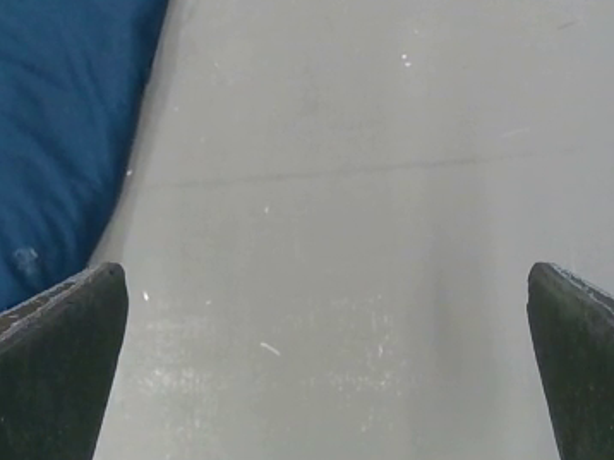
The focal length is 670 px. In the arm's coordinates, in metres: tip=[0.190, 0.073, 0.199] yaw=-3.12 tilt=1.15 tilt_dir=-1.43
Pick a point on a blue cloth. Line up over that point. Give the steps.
Blue cloth: pixel (18, 60)
Where the gripper would land: (433, 325)
Offset right in the picture ≈ -0.228 m
Offset up in the picture ≈ 0.148 m
Picture right, in the arm's axes = (cos(yaw), sin(yaw)) = (cos(-3.12), sin(-3.12)) = (-1.000, -0.022)
Picture up, in the arm's axes = (-sin(yaw), cos(yaw)) = (0.022, -1.000)
Move = offset right * picture right + offset up * picture up = -0.228 * (-1.000, -0.022) + 0.148 * (0.022, -1.000) = (0.231, -0.143) m
Target = tip + move = (0.190, 0.073) + (0.231, -0.143) = (0.421, -0.070) m
Length of the move = sqrt(0.231^2 + (-0.143)^2) = 0.272 m
Lined up before moving (within 0.02 m)? 0.272 >= 0.02, so no
